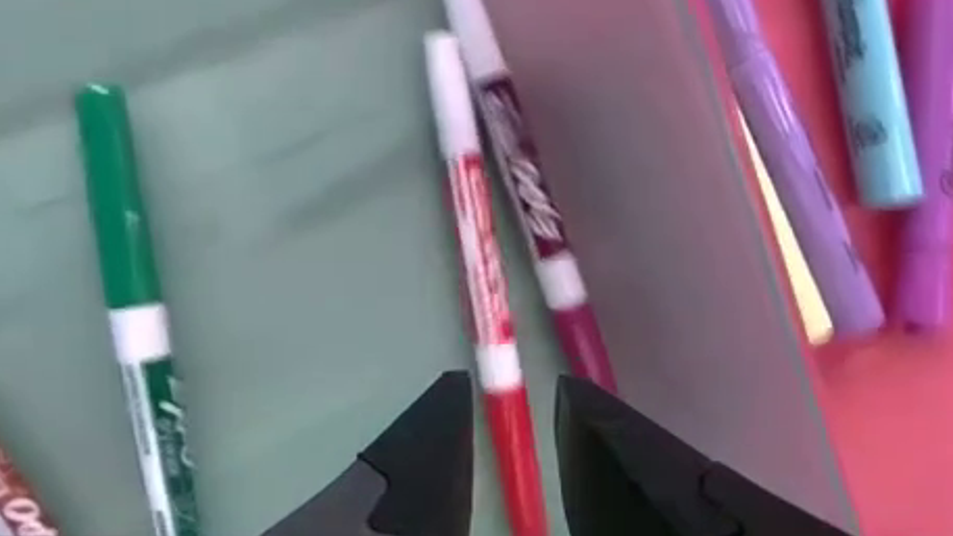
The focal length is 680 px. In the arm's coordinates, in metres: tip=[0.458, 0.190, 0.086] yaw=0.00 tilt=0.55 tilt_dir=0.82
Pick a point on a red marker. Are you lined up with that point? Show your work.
Red marker: pixel (480, 286)
Spot straight below the gripper: (405, 379)
Gap right in the picture ≈ 0.017 m
Gap up in the picture ≈ 0.023 m
Picture right, in the arm's axes = (cos(yaw), sin(yaw)) = (cos(0.00), sin(0.00)) = (1.000, 0.000)
Picture up, in the arm's axes = (-sin(yaw), cos(yaw)) = (0.000, 1.000)
Move = gap right · picture right + gap up · picture up = 0.017 · (1.000, 0.000) + 0.023 · (0.000, 1.000) = (0.017, 0.023) m
Goal = tip + move = (0.458, 0.190) + (0.017, 0.023) = (0.475, 0.213) m
Length of the move = √(0.017² + 0.023²) = 0.029 m
Lined up (within 0.02 m)? 0.029 ≥ 0.02, so no
